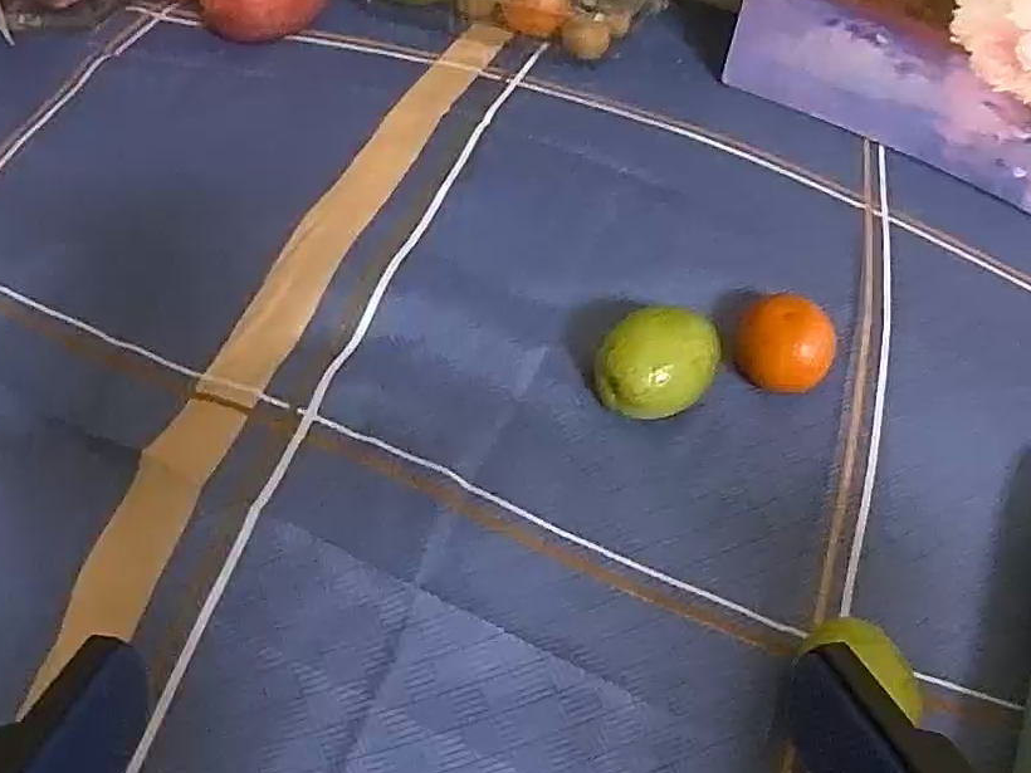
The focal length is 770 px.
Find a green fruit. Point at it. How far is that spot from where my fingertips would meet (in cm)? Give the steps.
Where the fingertips would meet: pixel (457, 616), depth ≈ 13.1 cm
Green fruit: pixel (660, 356), depth ≈ 25.5 cm
Forward = object depth - fingertip depth = 25.5 - 13.1 = 12.4 cm
Right of the fingertips ≈ 6.8 cm
Down from the fingertips ≈ -5.5 cm
Distance = sqrt(forward^2 + right^2 + down^2) = sqrt(12.4^2 + 6.8^2 + (-5.5)^2) = 15.2 cm
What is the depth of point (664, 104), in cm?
37.2
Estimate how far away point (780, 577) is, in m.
0.244
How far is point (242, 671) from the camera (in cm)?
22.1
